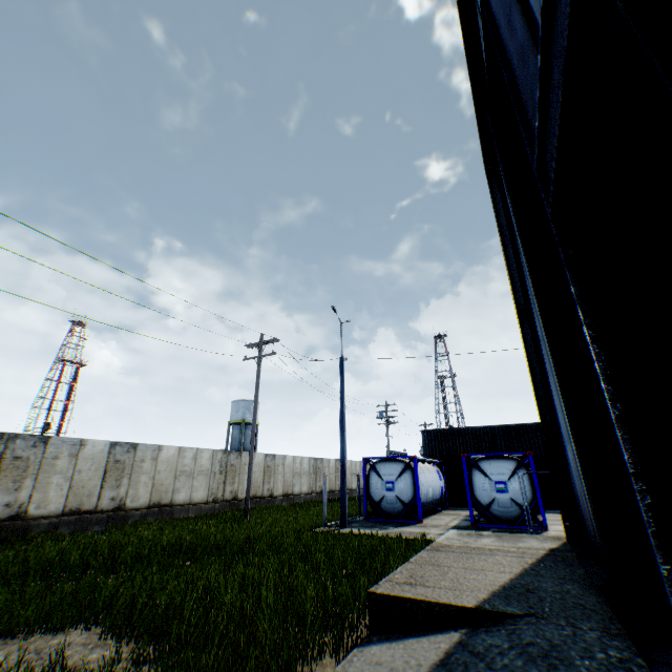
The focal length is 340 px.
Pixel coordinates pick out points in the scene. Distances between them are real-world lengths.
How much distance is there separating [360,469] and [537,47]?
39257 mm

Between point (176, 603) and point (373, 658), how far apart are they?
11.4 feet

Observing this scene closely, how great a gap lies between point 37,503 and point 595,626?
16957 mm

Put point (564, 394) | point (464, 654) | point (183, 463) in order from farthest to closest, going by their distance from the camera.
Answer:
point (183, 463) > point (564, 394) > point (464, 654)

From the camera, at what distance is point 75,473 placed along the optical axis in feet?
45.5

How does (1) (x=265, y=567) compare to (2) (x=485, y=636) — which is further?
(1) (x=265, y=567)

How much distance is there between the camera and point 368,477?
17.9 meters

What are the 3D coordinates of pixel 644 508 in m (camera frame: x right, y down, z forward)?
(2.48, 1.39, 2.71)

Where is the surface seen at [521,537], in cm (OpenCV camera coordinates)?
(510, 554, 925)

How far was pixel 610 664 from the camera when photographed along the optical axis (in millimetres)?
3041

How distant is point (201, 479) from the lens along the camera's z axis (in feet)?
62.9

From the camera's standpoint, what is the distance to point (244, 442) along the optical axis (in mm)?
47812

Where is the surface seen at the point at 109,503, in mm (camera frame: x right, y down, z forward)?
(-9965, 7375, 14797)

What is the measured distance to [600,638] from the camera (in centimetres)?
351

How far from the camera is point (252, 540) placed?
35.0 feet

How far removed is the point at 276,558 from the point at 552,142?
9962mm

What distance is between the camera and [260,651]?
14.1ft

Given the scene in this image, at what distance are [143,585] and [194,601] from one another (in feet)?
6.28

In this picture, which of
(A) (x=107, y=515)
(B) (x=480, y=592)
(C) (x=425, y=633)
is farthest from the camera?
(A) (x=107, y=515)

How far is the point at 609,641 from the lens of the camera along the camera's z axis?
3461 millimetres

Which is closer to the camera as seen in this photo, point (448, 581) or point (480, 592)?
point (480, 592)

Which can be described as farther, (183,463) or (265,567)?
(183,463)

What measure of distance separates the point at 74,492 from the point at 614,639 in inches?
681
